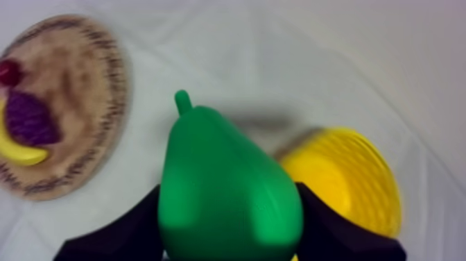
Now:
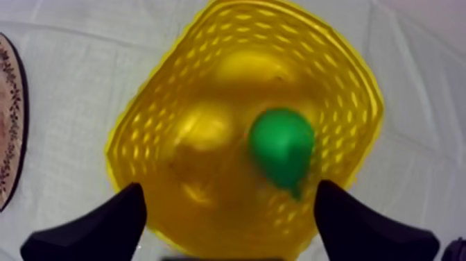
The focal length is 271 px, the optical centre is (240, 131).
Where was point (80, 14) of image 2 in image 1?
[197, 63]
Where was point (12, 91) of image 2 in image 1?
[110, 101]
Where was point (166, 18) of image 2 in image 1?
[270, 103]
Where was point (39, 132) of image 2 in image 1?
[127, 150]
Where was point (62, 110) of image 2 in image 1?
[157, 142]
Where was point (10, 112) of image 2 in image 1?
[103, 119]
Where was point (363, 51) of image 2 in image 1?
[395, 175]
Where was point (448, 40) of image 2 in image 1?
[457, 178]
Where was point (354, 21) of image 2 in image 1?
[397, 151]
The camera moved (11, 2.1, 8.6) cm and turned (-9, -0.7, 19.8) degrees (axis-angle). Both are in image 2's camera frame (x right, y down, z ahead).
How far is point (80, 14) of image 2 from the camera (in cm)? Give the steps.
In image 1: (197, 63)
Lens distortion: too large to triangulate
Depth ≈ 28.0 cm
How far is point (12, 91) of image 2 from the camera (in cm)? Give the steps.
In image 1: (110, 101)
Lens distortion: too large to triangulate
Depth ≈ 25.9 cm
